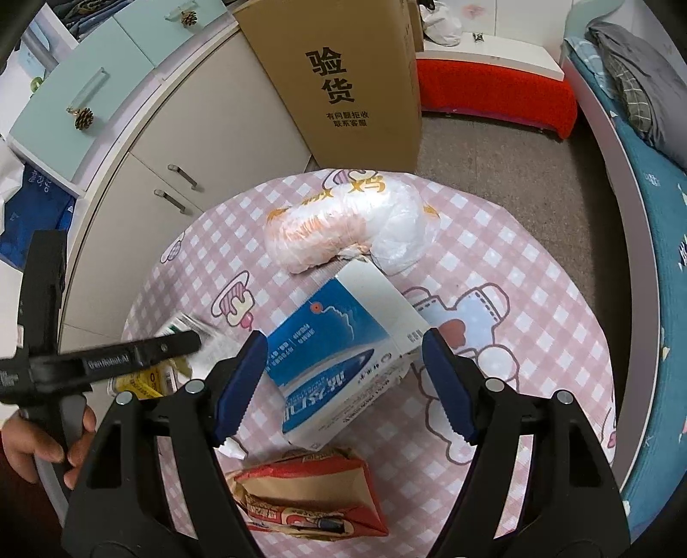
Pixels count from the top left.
Compare the depth of pixel column 319, row 197 and pixel column 215, row 247; which is closer to the camera?
Answer: Pixel column 319, row 197
How far is pixel column 410, row 320 to pixel column 319, row 197? In centimetres, please.
Answer: 10.3 centimeters
Need depth of pixel column 387, row 74 from the camera. In centimetres, please.
Answer: 62.4 centimeters
